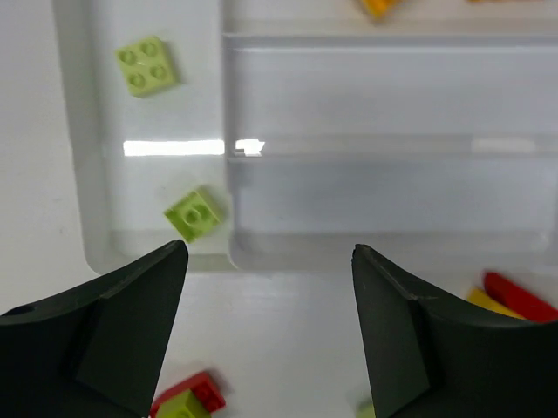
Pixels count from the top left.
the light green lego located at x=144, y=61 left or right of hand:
Left
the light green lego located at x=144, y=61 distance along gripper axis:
15 cm
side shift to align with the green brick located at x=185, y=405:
Left by 7 cm
